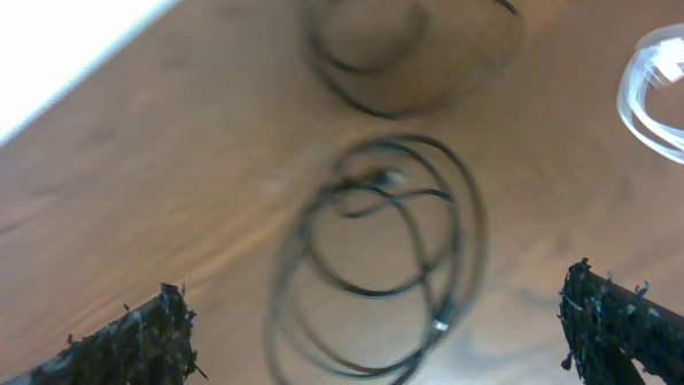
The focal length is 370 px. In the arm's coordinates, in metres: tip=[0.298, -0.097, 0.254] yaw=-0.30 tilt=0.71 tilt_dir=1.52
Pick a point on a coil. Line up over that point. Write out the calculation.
Coil: pixel (379, 247)
Where the gripper would land: (425, 285)
Offset right in the picture ≈ -0.044 m
Offset up in the picture ≈ 0.034 m
Picture right, in the arm's axes = (cos(yaw), sin(yaw)) = (cos(-0.30), sin(-0.30)) = (0.955, -0.296)
Picture up, in the arm's axes = (-sin(yaw), cos(yaw)) = (0.296, 0.955)
Move = offset right × picture right + offset up × picture up = -0.044 × (0.955, -0.296) + 0.034 × (0.296, 0.955) = (-0.032, 0.045) m
Goal = tip + move = (0.298, -0.097) + (-0.032, 0.045) = (0.266, -0.052) m
Length of the move = √((-0.032)² + 0.045²) = 0.055 m
Lined up before moving (within 0.02 m)? 0.055 ≥ 0.02, so no
